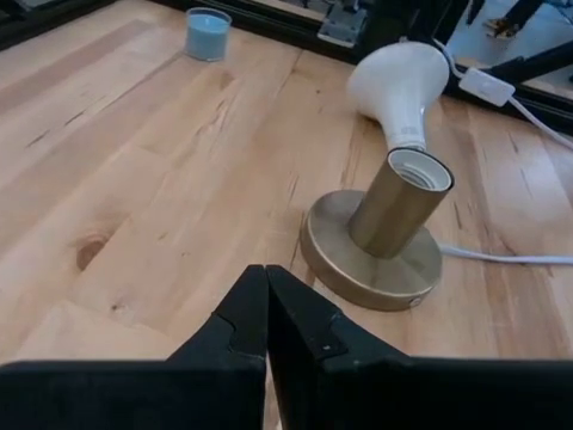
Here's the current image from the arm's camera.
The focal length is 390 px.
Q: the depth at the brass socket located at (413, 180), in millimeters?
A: 224 mm
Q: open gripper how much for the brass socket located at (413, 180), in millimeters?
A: 39 mm
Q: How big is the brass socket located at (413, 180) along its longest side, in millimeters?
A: 71 mm
